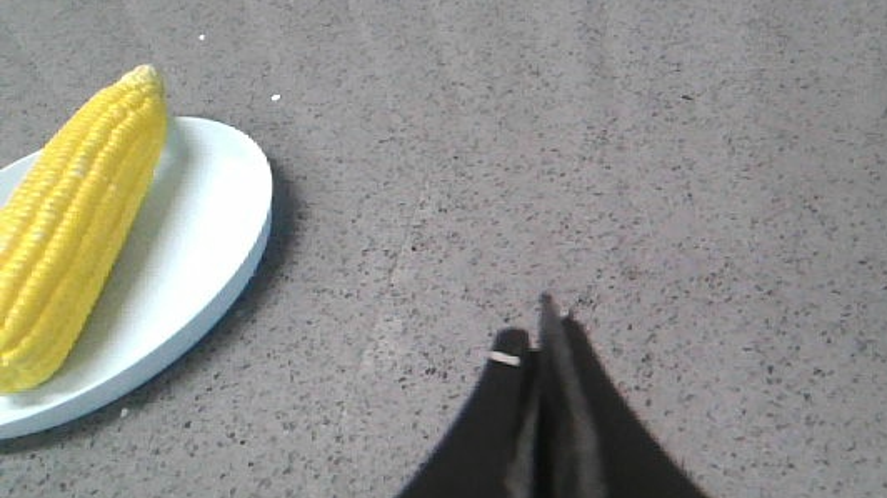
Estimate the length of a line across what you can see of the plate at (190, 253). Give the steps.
Physical span ≈ 14.5 cm
Edges: (75, 417), (247, 139)
Span in pixels = sqrt((247 - 75)^2 + (417 - 139)^2) = 327 px
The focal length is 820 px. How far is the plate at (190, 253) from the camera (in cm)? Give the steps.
Distance = focal length * physical span / span in pixels = 820 * 14.5 / 327 = 36.4 cm
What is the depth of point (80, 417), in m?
0.317
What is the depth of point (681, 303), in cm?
30.8
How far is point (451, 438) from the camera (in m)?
0.084
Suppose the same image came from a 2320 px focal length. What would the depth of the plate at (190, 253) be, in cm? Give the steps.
Distance = focal length * physical span / span in pixels = 2320 * 14.5 / 327 = 102.9 cm
